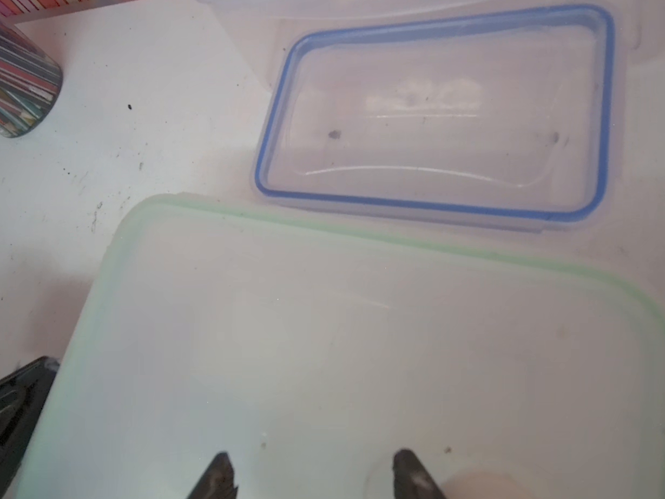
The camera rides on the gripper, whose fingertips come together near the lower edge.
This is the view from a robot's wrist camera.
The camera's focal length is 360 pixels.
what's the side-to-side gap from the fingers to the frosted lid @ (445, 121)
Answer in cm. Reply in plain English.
The left/right displacement of the frosted lid @ (445, 121) relative to the tool tip is 7.2 centimeters to the right.

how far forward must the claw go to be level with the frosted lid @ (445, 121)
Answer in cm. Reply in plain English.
To be level with the frosted lid @ (445, 121), the gripper must still advance 14.9 centimeters.

